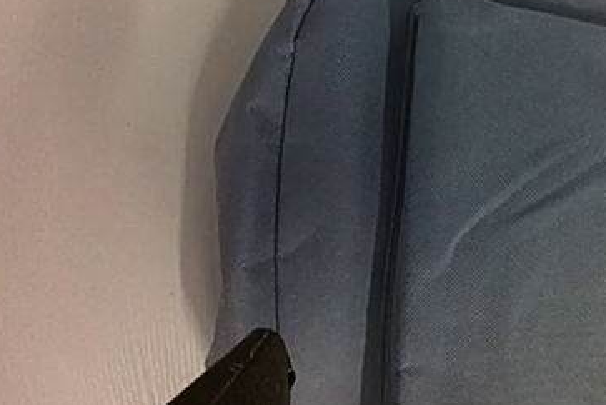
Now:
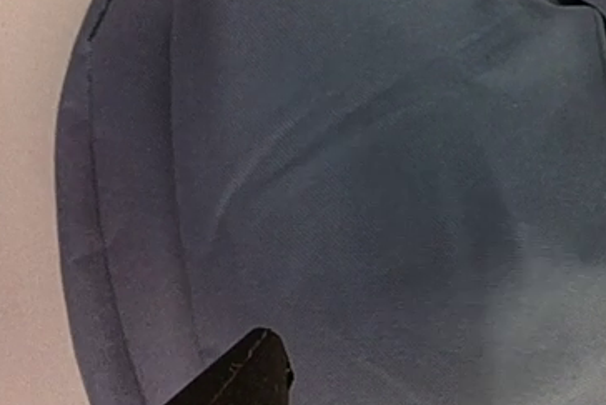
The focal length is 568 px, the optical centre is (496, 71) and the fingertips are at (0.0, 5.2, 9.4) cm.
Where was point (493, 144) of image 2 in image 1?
out of view
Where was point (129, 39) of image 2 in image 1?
[337, 47]
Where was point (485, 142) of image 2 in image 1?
out of view
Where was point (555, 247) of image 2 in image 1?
out of view
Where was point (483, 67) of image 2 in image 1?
out of view
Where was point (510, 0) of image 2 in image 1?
out of view
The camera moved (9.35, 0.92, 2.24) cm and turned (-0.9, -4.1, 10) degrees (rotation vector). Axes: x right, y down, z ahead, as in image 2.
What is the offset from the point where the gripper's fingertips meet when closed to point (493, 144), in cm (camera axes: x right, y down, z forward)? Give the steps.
Same point in image 1: out of view, so can't triangulate
Estimated depth: about 16.7 cm
Right of the camera = (x - centre x) * depth / focal length = (493 - 496) * 16.7 / 568 = -0.1 cm
Down from the camera = (y - centre y) * depth / focal length = (144 - 71) * 16.7 / 568 = 2.1 cm
Offset = (right, down, depth) - fingertips = (-0.1, 2.1, 16.7) - (0.0, 5.2, 9.4) = (-0.1, -3.1, 7.3) cm
Is that point where the fingertips would close? no
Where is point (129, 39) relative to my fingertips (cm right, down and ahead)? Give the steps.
Same point in image 1: (337, 47)
Lens distortion: too large to triangulate
Estimated depth: about 17.9 cm
Right of the camera: about -13.6 cm
Down from the camera: about -1.2 cm
Offset = (right, down, depth) - fingertips = (-13.6, -1.2, 17.9) - (0.0, 5.2, 9.4) = (-13.6, -6.4, 8.5) cm
Is that point where the fingertips would close? no
